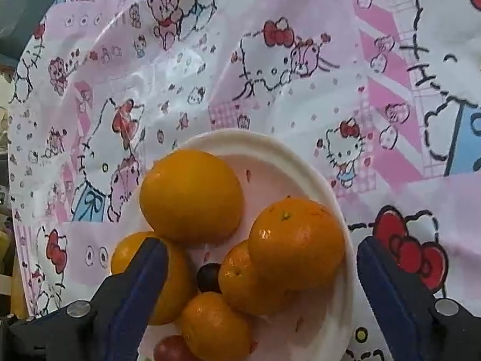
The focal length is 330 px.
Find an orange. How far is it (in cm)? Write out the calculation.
Location: (190, 198)
Endpoints: (146, 175), (240, 219)
Size in the image = √((240 − 146)² + (219 − 175)²) = 104 px
True size ≈ 6.3 cm
Distance = focal length × true size ÷ size in the image = 330 × 6.3 ÷ 104 = 20.0 cm
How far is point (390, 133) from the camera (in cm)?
16.8
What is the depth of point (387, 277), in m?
0.091
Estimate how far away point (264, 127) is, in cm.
22.2
